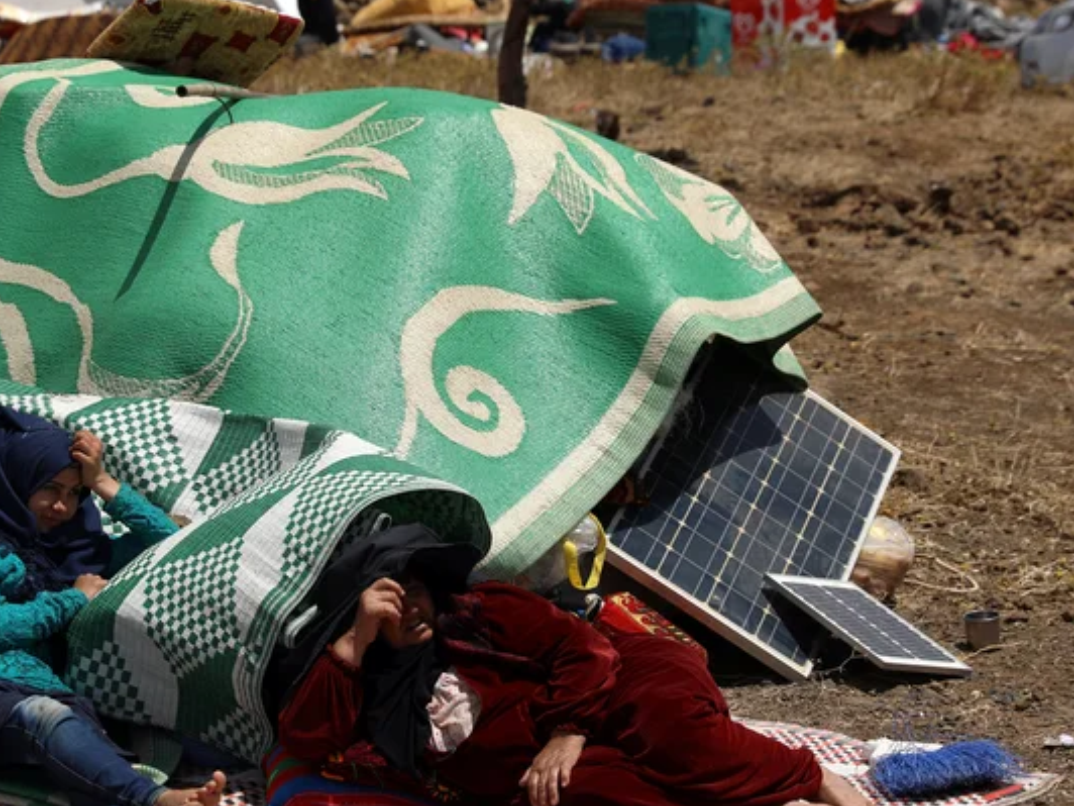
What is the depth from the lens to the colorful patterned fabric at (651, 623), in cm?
500.8
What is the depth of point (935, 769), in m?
4.180
